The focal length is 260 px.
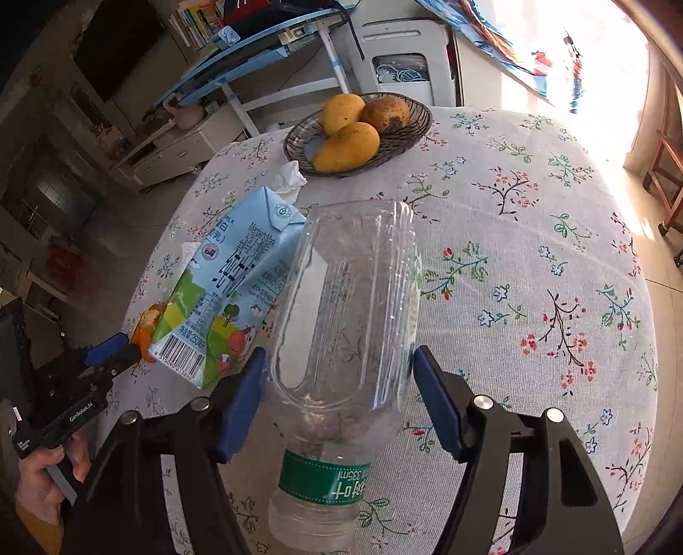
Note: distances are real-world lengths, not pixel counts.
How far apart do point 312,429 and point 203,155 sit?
4.886 feet

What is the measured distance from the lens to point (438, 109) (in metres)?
0.220

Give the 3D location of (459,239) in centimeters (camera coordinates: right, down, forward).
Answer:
(7.4, -3.0, 15.0)

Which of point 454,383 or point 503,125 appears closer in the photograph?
point 454,383

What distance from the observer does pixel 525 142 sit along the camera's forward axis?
0.166 meters

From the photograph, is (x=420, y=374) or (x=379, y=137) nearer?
(x=420, y=374)

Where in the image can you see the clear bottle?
(346, 325)

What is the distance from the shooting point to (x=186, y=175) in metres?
1.425

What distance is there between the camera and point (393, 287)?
0.101 m

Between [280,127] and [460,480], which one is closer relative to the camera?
[460,480]

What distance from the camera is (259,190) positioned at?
144 mm

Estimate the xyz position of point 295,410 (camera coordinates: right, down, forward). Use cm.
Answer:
(-1.7, 4.5, 8.6)

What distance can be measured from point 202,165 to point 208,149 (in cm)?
34.0

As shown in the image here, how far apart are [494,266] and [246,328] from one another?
153 mm

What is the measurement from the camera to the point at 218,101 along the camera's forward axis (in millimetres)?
1049

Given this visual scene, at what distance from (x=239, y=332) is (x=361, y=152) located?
0.529ft

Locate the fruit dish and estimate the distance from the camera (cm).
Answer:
[410, 137], 19.0 cm

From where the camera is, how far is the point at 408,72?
0.676 meters

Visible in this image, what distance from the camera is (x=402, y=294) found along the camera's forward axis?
0.333ft
